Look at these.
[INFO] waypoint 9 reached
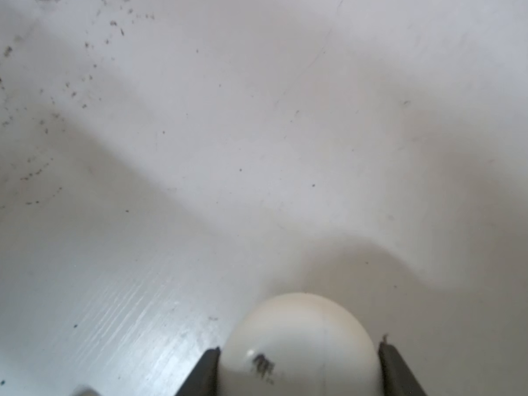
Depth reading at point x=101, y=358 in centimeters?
Around 13.6 cm.
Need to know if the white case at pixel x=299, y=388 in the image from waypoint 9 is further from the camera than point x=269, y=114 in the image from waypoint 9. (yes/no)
No.
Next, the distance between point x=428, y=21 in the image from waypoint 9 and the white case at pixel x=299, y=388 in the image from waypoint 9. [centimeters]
Around 16.8 cm.
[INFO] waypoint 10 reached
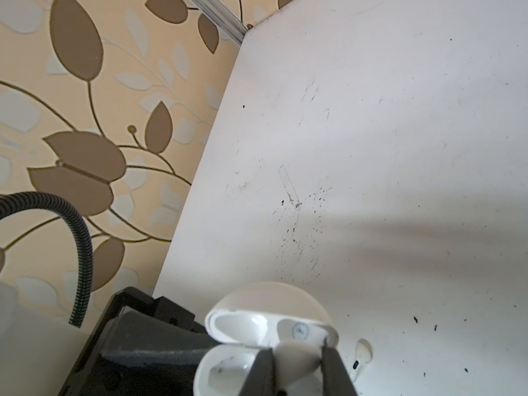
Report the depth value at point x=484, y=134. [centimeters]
Around 24.2 cm.
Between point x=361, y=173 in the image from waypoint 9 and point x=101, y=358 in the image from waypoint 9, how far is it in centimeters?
Around 13.8 cm.
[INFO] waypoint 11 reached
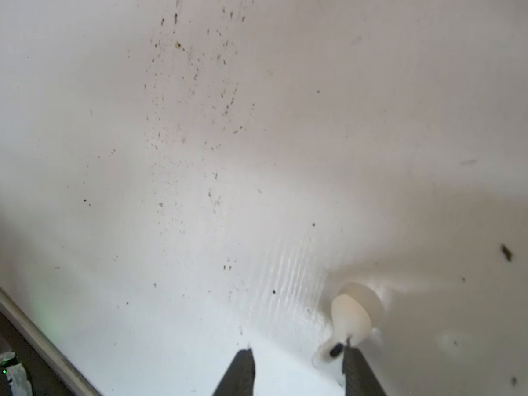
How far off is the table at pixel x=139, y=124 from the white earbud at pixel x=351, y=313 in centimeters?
Around 15.3 cm.
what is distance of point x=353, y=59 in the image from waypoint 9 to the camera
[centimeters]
Around 14.5 cm.
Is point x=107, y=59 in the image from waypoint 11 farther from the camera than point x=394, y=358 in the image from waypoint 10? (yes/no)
No.
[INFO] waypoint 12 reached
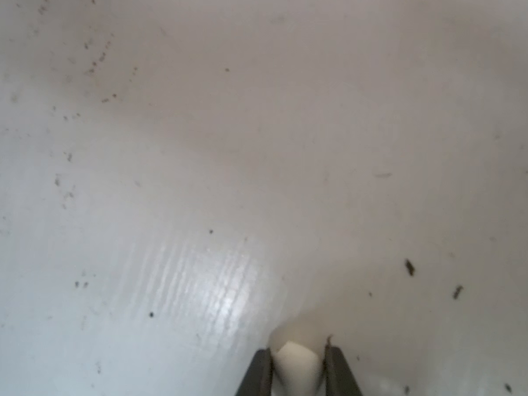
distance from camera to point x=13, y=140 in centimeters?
Around 11.6 cm.
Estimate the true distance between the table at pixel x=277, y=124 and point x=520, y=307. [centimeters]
Around 9.2 cm.
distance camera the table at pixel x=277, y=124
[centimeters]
Around 9.5 cm.
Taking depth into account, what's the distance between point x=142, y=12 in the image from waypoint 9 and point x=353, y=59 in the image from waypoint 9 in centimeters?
Around 10.8 cm.
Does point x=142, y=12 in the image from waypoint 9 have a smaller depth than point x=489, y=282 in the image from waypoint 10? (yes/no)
Yes.
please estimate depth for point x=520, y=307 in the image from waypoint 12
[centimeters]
Around 8.1 cm.
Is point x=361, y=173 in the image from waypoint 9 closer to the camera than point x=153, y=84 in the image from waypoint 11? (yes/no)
Yes.
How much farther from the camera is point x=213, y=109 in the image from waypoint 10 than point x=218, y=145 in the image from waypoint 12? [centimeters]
68.9 cm.
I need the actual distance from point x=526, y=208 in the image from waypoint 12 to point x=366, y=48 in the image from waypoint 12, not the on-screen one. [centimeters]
Around 6.7 cm.
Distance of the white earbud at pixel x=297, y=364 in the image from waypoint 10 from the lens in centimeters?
Around 9.5 cm.
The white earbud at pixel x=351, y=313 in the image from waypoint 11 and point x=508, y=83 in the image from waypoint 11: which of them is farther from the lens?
The white earbud at pixel x=351, y=313 in the image from waypoint 11.
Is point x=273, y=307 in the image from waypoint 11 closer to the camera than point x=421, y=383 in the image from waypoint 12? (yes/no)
No.
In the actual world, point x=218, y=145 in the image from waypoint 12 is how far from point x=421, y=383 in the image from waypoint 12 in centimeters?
Around 9.7 cm.
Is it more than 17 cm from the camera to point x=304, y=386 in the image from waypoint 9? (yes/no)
No.
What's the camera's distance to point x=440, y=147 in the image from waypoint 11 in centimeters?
Around 9.2 cm.
